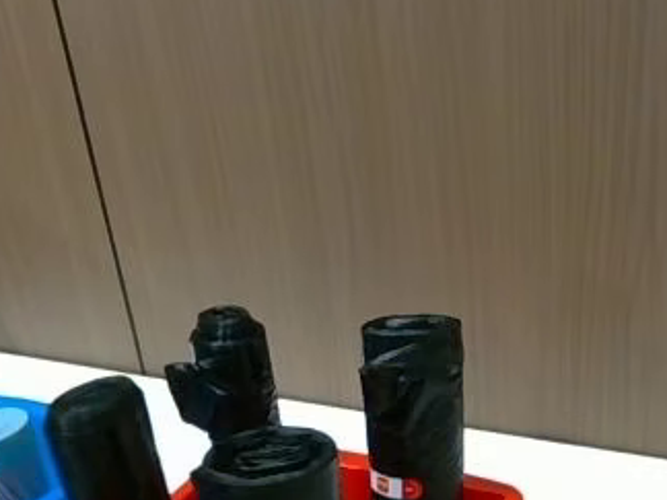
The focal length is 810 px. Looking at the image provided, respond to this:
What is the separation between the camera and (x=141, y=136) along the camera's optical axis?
2.103ft

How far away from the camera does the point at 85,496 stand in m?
0.319

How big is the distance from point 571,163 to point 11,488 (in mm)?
386

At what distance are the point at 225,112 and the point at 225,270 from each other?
12.4 cm

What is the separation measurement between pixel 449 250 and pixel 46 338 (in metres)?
0.429

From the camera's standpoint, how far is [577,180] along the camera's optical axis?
0.490 m

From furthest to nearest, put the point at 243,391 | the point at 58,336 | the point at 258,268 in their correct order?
the point at 58,336
the point at 258,268
the point at 243,391

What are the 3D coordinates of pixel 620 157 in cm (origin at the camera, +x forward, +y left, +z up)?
(47.4, -16.7, 5.3)

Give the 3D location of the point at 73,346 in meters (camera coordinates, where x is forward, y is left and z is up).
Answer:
(0.761, 0.244, -0.092)

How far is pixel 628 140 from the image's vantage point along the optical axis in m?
0.469

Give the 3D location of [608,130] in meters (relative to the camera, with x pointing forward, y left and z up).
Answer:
(0.473, -0.159, 0.068)

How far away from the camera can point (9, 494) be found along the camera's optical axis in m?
0.474

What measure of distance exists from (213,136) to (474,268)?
21.6 centimetres

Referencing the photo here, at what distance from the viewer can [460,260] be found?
544 millimetres

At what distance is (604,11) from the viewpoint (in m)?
0.456

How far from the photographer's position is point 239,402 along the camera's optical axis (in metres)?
0.396

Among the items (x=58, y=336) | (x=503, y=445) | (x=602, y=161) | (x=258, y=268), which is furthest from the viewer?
(x=58, y=336)

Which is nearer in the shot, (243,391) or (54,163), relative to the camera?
(243,391)

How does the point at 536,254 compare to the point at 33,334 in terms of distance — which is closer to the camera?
the point at 536,254

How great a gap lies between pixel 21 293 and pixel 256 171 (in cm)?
30.8

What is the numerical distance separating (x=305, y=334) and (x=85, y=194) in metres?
0.224

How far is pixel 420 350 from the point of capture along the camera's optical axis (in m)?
0.347

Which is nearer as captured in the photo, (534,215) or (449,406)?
(449,406)
